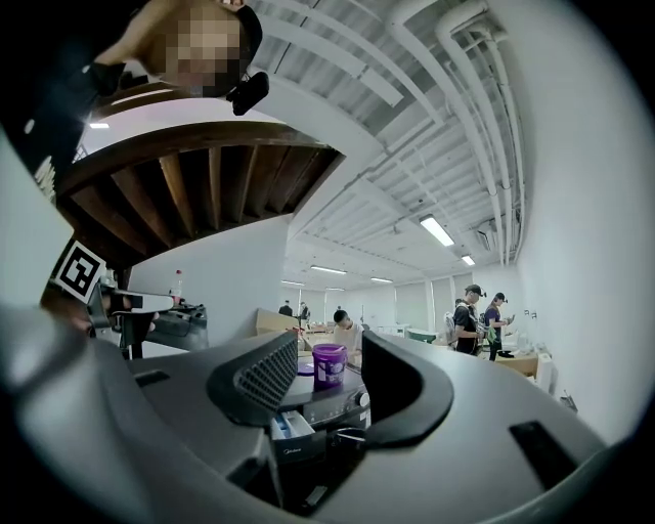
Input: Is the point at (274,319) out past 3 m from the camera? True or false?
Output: False.
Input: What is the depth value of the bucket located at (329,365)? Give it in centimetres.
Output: 57.6 cm.
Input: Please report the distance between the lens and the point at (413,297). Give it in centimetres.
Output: 482.0 cm.
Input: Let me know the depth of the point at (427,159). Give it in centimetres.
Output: 126.5 cm.
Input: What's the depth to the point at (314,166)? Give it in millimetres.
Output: 1439 mm.
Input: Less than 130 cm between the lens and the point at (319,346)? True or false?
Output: True.
